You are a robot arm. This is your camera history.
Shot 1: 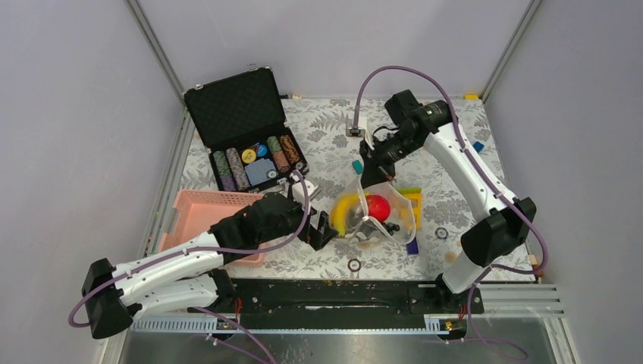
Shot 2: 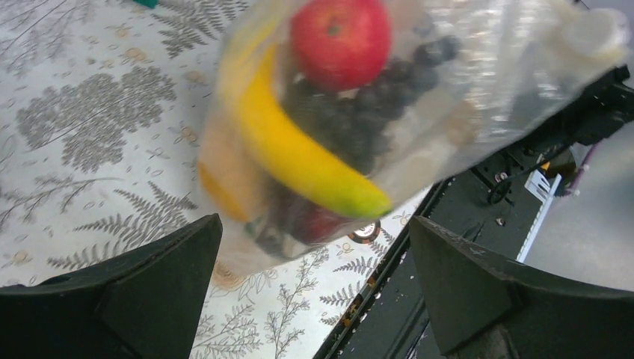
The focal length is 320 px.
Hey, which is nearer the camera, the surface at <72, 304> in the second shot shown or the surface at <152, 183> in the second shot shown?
surface at <72, 304> in the second shot shown

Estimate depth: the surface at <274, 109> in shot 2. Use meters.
0.156

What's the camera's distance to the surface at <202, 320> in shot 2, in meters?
0.276

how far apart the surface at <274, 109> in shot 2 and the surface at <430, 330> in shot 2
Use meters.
0.288

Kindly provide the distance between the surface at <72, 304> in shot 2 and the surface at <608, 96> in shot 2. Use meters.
0.400

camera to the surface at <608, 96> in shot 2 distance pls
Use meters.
0.290

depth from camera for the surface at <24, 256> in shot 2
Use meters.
0.252

